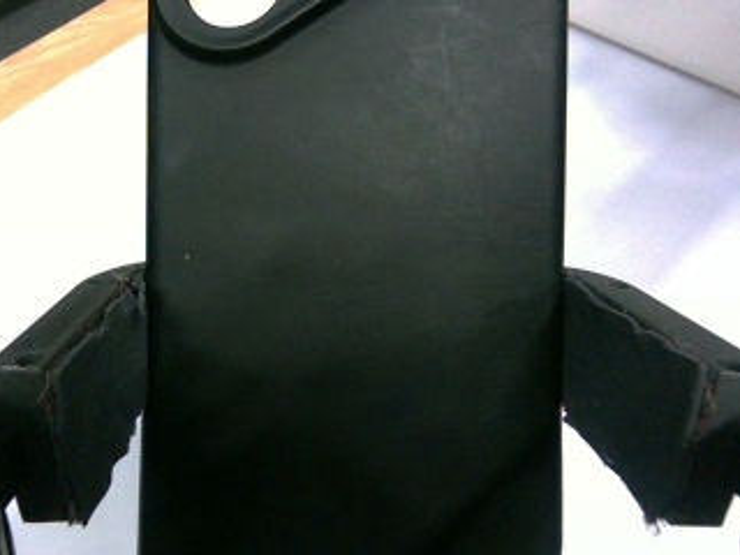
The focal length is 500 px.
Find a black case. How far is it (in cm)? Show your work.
Pixel: (359, 116)
Edge pixels: (149, 273), (561, 279)
Size in pixels = √((561 - 149)² + (279 - 273)²) = 412 px
Real size ≈ 6.9 cm
Depth = focal length · real size / size in pixels = 500 · 6.9 / 412 = 8.4 cm
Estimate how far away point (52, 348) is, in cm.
6.6
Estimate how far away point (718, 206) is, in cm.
24.3
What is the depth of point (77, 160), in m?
0.301
